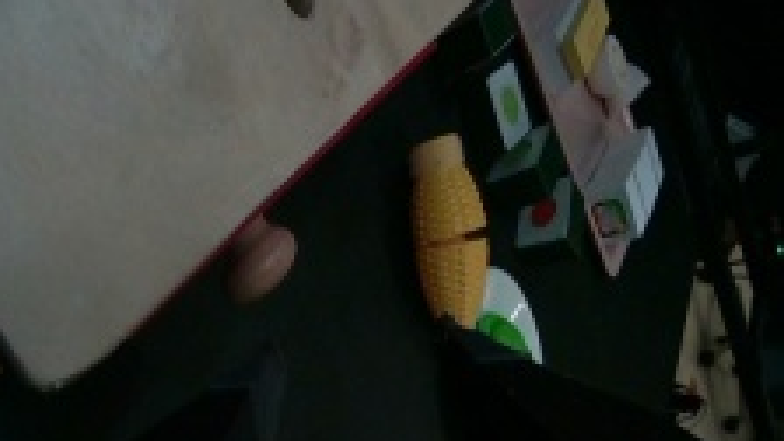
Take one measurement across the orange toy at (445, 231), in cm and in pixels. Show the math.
Actual size ≈ 3.5 cm
Endpoints: (414, 235), (483, 228)
Size in the image = √((483 - 414)² + (235 - 228)²) = 69 px
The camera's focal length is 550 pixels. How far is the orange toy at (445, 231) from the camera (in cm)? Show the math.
Depth = focal length · actual size / size in the image = 550 · 3.5 / 69 = 27.9 cm
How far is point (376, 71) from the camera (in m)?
0.125
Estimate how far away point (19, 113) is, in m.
0.073
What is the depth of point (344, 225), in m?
0.260
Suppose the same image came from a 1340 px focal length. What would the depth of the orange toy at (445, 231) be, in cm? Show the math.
Depth = focal length · actual size / size in the image = 1340 · 3.5 / 69 = 68.0 cm
